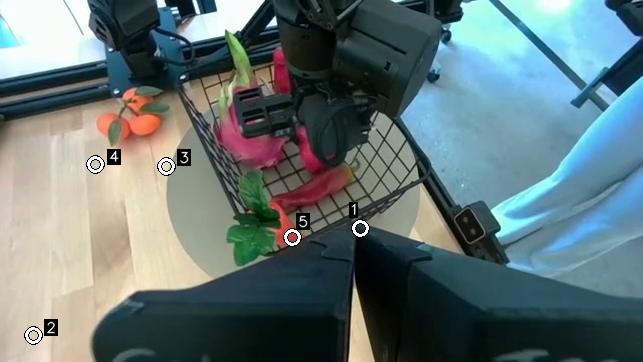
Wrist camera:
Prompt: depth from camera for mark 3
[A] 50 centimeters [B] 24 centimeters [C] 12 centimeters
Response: A

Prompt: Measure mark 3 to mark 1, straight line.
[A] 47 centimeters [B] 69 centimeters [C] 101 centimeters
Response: A

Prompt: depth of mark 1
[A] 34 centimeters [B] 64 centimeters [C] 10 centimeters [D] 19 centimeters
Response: C

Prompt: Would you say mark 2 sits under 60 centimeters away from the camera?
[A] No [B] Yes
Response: B

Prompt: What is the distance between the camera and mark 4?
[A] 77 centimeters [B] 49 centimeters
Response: B

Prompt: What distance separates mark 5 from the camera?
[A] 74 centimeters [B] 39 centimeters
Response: B

